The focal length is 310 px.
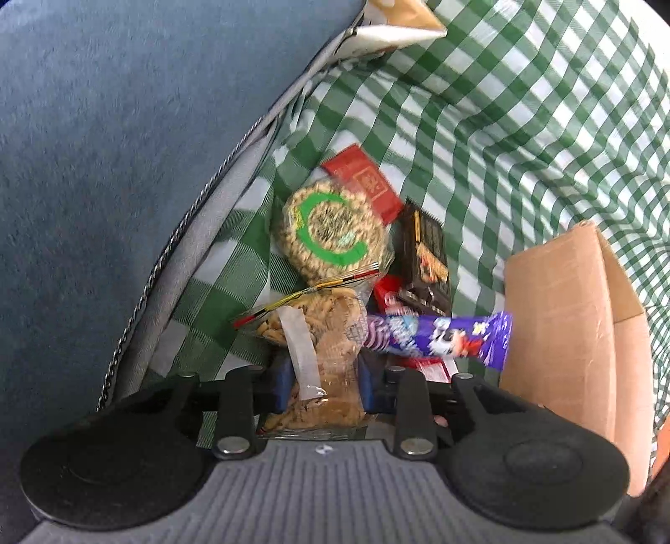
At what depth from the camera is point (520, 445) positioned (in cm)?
5.2

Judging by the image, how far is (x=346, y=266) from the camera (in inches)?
8.16

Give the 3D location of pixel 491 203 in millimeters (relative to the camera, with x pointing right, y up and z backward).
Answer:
(228, 105, -378)

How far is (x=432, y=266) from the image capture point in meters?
0.239

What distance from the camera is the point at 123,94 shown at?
0.066m

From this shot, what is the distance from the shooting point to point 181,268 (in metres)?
0.166

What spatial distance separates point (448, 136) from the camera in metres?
0.391

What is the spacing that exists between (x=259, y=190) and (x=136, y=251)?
116 mm

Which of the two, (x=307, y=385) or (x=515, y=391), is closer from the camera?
(x=307, y=385)

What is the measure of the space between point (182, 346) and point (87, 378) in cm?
6.3

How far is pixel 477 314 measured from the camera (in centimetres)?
29.5

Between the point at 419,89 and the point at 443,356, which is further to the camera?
the point at 419,89

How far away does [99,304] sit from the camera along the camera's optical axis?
0.089 meters

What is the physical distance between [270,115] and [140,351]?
0.632ft

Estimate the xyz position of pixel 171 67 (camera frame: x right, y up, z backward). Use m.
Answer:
(-0.053, 0.073, -0.079)

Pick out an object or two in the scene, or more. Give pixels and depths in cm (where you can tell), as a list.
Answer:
- green ring [331,226]
- flat red packet [364,184]: 26.3 cm
- black packet [423,251]: 24.1 cm
- blue cushion [126,126]: 7.1 cm
- green checked cloth [503,126]: 37.7 cm

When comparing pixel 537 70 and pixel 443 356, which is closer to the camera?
pixel 443 356

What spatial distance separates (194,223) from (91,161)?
0.377ft
